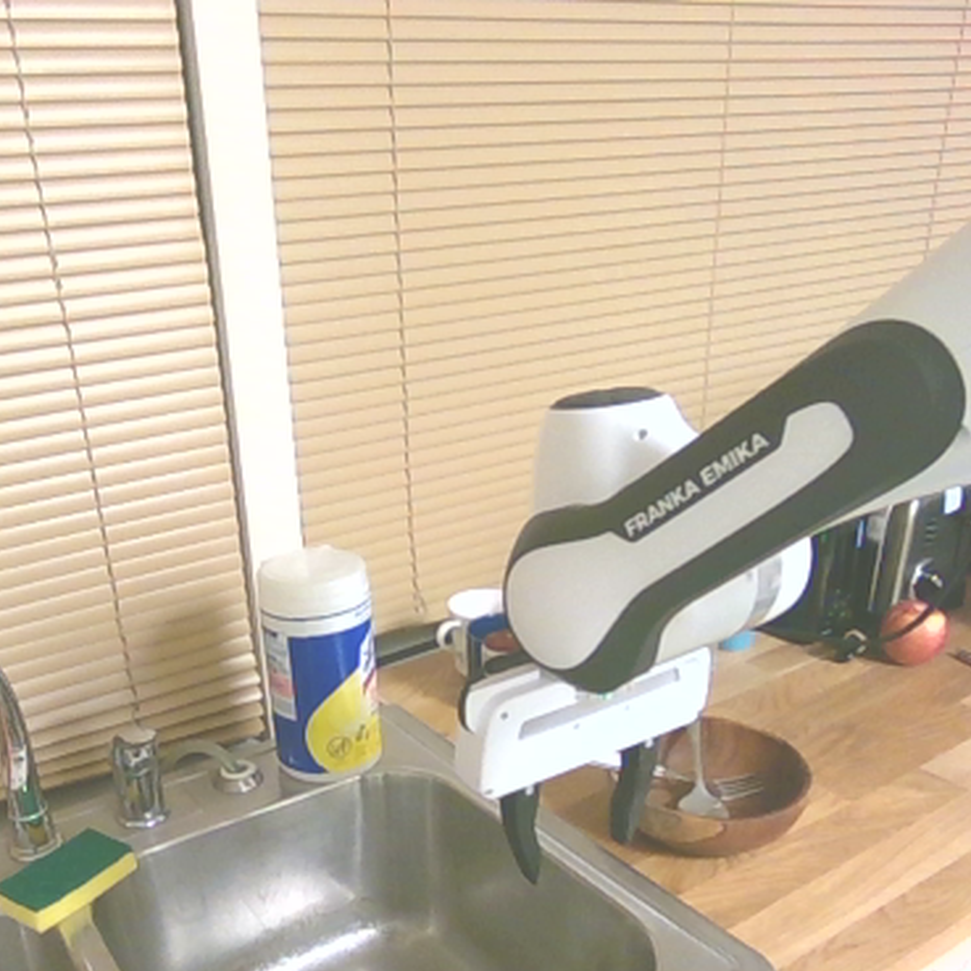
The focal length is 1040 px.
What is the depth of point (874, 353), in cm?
39.6
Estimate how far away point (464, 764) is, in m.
0.697
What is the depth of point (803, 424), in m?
0.419
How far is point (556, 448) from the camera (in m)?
0.626
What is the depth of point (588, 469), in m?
0.615
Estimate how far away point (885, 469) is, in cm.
40.2
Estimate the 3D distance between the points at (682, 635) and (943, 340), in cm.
19.0
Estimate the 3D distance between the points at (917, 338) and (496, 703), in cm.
33.9
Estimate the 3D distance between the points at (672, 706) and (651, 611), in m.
0.269
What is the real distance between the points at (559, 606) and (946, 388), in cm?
19.8
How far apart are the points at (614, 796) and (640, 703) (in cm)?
9.9
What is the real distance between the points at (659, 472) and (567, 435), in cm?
14.7
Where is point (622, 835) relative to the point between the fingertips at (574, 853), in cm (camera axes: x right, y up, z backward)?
3.8, 1.2, -0.9
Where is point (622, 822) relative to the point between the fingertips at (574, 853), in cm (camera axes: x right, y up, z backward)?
3.7, 2.3, -0.5
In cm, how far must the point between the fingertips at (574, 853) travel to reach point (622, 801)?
5.3
